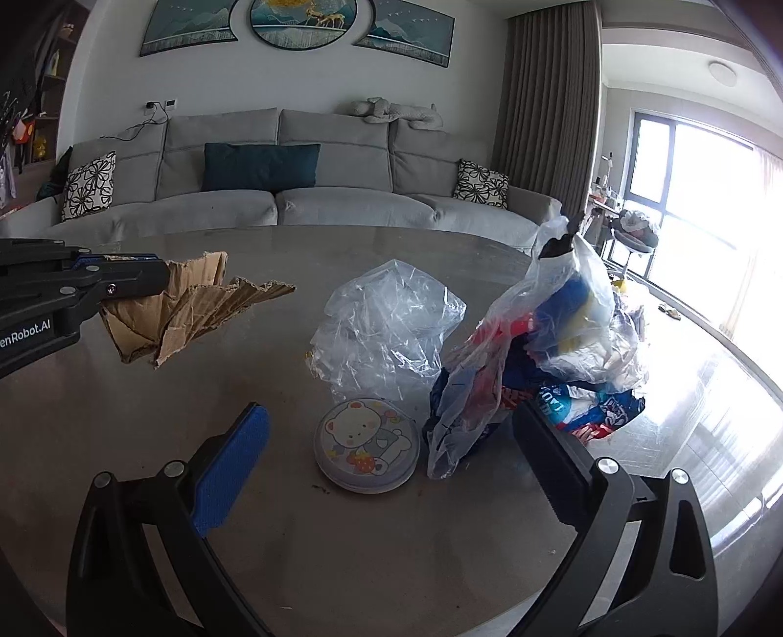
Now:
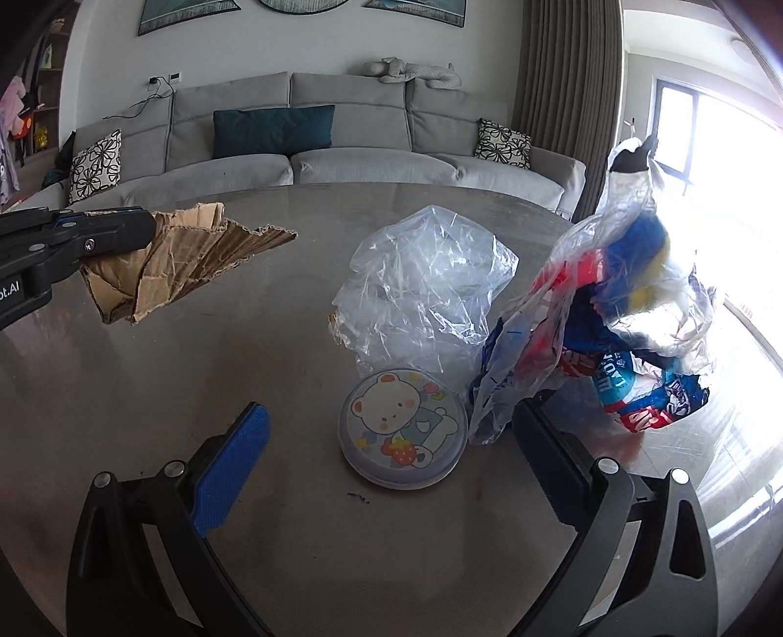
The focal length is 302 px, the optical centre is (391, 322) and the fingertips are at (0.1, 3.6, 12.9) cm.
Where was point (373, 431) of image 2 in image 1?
[341, 445]
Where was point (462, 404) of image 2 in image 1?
[416, 429]
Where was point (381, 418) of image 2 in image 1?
[349, 435]
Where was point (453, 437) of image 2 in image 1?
[406, 452]
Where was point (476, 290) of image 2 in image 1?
[430, 332]
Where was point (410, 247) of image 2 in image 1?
[375, 296]
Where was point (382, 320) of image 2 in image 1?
[353, 357]
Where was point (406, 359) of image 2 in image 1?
[372, 389]
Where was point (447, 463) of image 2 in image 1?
[400, 473]
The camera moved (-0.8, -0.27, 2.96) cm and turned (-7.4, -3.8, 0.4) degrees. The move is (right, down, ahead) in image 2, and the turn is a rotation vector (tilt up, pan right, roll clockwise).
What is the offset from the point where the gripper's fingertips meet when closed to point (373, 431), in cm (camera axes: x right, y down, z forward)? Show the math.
Match in image 1: (341, 445)
Lens distortion: too large to triangulate
Depth ≈ 11.8 cm
Right of the camera ≈ -0.7 cm
Down from the camera ≈ 4.5 cm
From the fingertips = (right, down, depth) − fingertips = (-0.7, 4.5, 11.8) − (0.1, 3.6, 12.9) = (-0.8, 0.9, -1.1) cm
Between the fingers? yes
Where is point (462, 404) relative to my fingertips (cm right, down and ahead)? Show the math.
Match in image 1: (416, 429)
Lens distortion: too large to triangulate
Depth ≈ 13.1 cm
Right of the camera ≈ 3.2 cm
Down from the camera ≈ 3.7 cm
From the fingertips = (right, down, depth) − fingertips = (3.2, 3.7, 13.1) − (0.1, 3.6, 12.9) = (3.1, 0.1, 0.2) cm
Between the fingers? maybe
